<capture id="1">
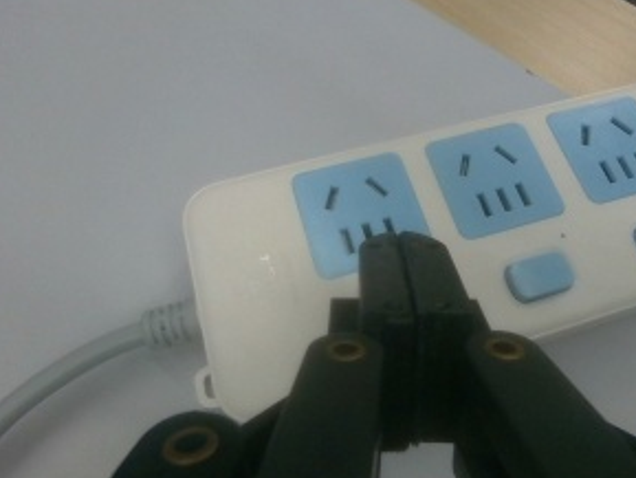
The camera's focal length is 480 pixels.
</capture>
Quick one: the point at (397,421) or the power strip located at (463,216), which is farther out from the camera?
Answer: The power strip located at (463,216)
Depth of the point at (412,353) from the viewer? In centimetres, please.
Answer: ~7.8 centimeters
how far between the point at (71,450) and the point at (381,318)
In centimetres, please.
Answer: ~11.7 centimeters
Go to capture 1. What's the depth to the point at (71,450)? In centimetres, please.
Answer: ~14.5 centimeters
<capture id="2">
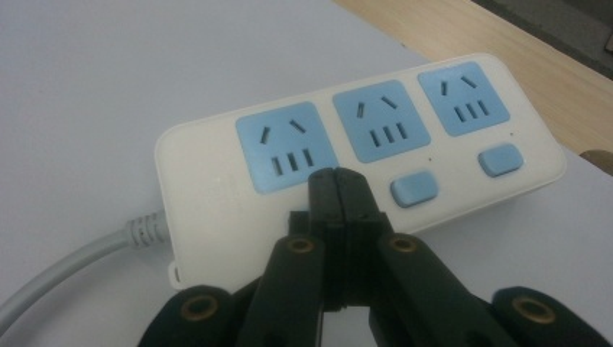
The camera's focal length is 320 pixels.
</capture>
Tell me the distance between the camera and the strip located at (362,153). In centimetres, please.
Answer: ~12.8 centimeters
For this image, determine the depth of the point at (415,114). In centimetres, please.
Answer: ~13.7 centimeters
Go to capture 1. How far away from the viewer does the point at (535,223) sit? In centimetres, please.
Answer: ~13.6 centimeters
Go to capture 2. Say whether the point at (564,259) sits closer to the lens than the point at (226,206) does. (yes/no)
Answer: No
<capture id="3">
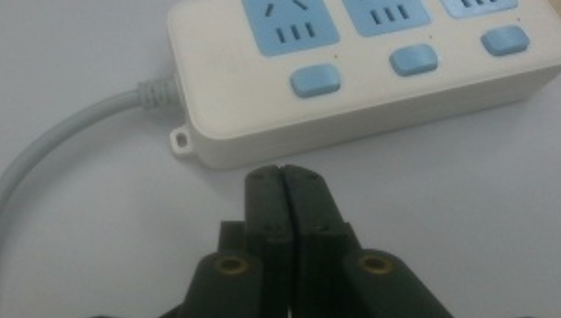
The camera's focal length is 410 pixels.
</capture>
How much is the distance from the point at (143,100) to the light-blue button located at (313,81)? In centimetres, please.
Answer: ~6.9 centimeters
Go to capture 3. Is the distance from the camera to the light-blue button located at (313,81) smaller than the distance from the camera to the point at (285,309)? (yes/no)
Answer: No
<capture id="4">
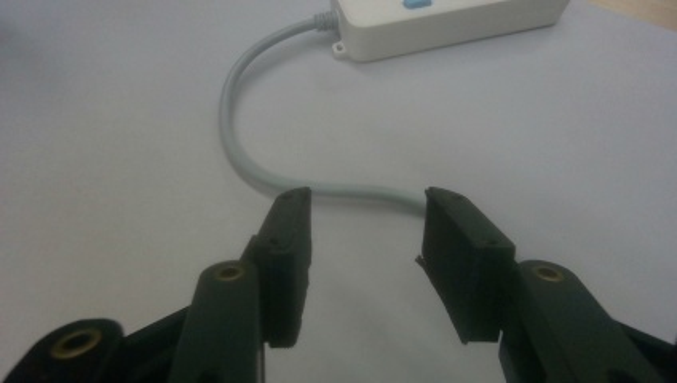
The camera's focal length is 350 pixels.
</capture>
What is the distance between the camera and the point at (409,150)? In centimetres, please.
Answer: ~20.5 centimeters
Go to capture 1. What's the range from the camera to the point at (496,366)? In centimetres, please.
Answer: ~6.6 centimeters
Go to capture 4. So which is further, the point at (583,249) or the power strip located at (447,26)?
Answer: The power strip located at (447,26)
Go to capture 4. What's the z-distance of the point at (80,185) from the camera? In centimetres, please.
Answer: ~20.1 centimeters
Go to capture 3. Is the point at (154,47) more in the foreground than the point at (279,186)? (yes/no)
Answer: No
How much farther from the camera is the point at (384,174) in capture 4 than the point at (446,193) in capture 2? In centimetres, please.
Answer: 7.1 centimeters
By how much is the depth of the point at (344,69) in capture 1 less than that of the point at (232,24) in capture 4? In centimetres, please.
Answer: 8.1 centimeters
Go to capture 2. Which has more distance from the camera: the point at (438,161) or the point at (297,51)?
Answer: The point at (297,51)
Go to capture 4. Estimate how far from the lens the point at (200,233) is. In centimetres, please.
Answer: ~18.1 centimeters
